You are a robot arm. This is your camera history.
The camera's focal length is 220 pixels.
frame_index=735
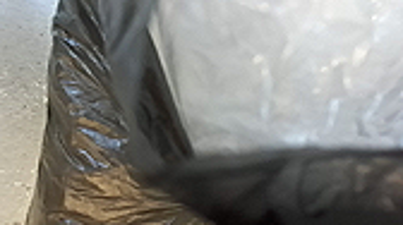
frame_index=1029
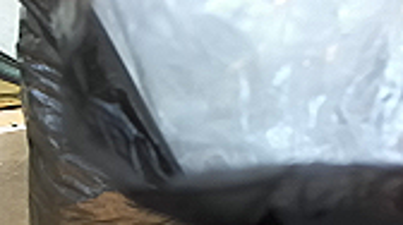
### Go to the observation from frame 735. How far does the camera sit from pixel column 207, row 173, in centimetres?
14.8

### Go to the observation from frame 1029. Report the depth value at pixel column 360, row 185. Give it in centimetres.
14.1

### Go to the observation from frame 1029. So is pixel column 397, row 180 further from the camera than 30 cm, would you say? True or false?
false

